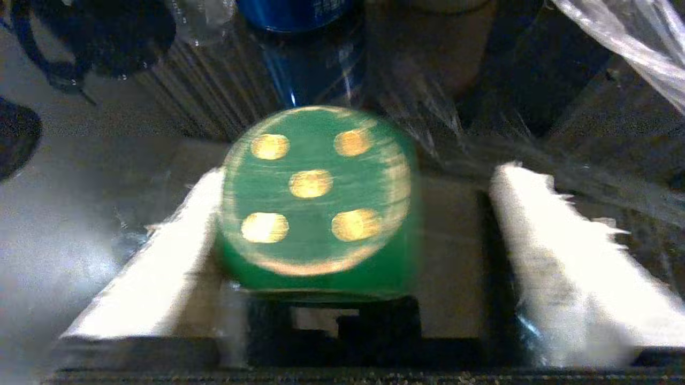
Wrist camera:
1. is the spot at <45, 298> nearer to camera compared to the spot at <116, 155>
yes
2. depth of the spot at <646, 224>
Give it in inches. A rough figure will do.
5
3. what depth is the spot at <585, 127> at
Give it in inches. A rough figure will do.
5
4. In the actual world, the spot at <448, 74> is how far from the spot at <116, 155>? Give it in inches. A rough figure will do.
6
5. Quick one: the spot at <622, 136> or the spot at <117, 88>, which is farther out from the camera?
spot at <117, 88>
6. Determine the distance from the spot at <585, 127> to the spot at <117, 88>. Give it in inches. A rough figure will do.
8
